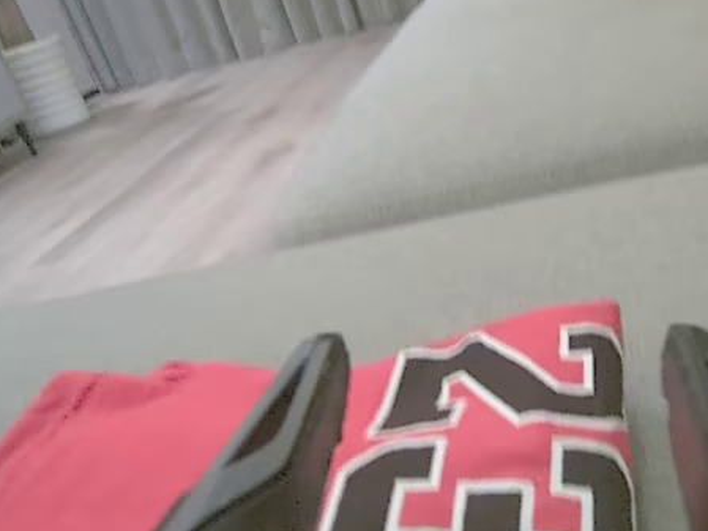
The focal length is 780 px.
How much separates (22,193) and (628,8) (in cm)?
222.4

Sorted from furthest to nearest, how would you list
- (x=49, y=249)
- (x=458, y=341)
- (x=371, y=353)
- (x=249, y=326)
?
(x=49, y=249) → (x=249, y=326) → (x=371, y=353) → (x=458, y=341)

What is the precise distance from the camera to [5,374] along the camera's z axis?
440 millimetres

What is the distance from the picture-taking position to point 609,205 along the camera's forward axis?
39.0 centimetres

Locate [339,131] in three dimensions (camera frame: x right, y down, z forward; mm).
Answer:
(-12, -132, 786)

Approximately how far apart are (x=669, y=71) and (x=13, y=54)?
307.5 centimetres

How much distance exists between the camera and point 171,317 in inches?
17.13

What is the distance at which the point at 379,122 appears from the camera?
2.459 ft

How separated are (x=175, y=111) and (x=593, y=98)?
2.71m

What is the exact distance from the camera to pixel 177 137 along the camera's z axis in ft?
8.96

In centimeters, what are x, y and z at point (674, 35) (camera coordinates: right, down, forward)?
(30.5, -22.2, 71.3)

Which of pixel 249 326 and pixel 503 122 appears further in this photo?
pixel 503 122

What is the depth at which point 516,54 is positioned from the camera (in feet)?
2.60

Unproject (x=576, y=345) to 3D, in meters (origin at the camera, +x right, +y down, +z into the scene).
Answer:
(0.064, 0.023, 0.218)

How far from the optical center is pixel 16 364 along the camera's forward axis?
447 mm

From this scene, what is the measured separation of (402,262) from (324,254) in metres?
0.07

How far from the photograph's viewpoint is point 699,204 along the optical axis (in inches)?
14.03

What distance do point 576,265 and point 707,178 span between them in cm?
10.7

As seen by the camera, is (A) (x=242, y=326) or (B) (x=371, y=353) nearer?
(B) (x=371, y=353)

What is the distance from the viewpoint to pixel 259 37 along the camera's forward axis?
12.627 ft

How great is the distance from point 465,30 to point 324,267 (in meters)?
0.64

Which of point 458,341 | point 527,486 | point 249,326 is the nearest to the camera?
point 527,486
